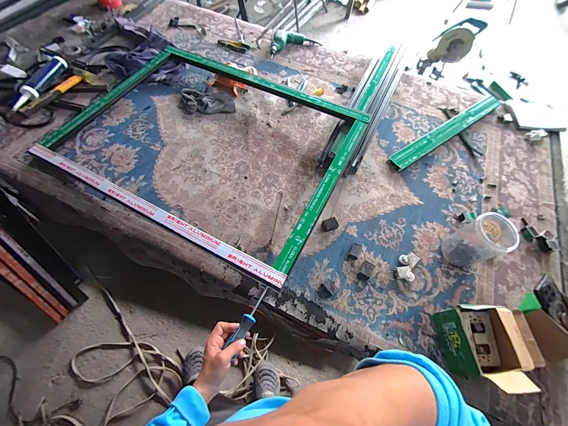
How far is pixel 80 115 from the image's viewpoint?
36.57 inches

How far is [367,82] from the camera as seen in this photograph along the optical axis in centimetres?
107.1

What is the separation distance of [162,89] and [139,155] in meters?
0.380

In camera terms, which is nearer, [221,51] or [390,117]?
[390,117]

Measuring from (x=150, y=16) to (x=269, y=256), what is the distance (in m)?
1.606

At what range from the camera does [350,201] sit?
2.741ft

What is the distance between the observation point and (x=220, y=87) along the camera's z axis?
110.1 cm

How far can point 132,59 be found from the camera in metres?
1.114

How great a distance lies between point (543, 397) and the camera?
1.983ft

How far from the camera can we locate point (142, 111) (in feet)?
3.272

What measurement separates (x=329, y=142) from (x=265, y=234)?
0.408 meters

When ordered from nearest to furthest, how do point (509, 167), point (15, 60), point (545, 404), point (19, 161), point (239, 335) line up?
point (239, 335)
point (545, 404)
point (19, 161)
point (509, 167)
point (15, 60)

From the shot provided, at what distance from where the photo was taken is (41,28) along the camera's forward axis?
1339 millimetres

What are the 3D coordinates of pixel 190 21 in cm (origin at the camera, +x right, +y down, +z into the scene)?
(-51.6, -105.1, 137.3)

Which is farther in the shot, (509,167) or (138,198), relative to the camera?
(509,167)

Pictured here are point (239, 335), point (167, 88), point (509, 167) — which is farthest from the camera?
point (167, 88)

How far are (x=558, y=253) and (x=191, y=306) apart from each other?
1.568 m

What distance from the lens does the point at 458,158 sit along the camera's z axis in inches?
37.85

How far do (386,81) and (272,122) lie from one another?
0.556 m

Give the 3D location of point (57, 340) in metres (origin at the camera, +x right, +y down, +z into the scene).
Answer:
(-1.167, 0.657, 1.286)

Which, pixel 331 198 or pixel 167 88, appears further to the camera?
pixel 167 88

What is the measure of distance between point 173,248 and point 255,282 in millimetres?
262

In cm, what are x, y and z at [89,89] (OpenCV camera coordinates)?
(-85.1, -54.1, 109.1)
